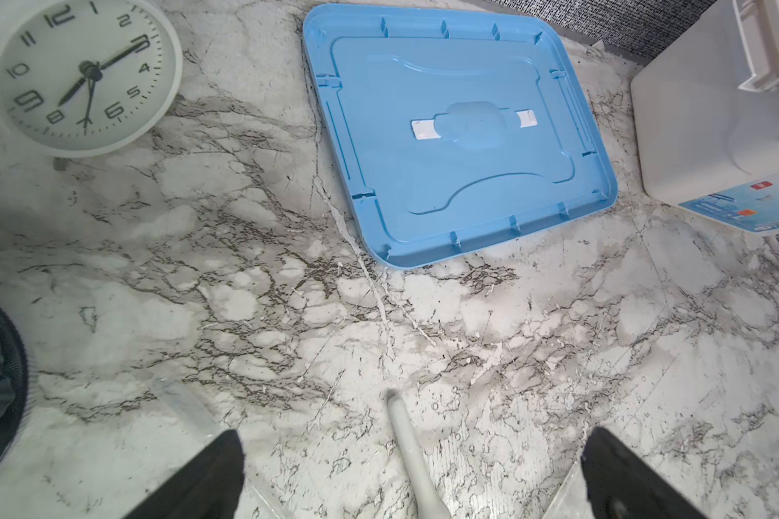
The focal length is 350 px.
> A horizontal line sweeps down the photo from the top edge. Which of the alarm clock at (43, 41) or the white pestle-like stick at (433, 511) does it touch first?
the alarm clock
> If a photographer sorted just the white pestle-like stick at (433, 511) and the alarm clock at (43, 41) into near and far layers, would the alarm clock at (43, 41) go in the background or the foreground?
the foreground
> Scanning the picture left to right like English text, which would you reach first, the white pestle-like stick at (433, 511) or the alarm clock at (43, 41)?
the alarm clock
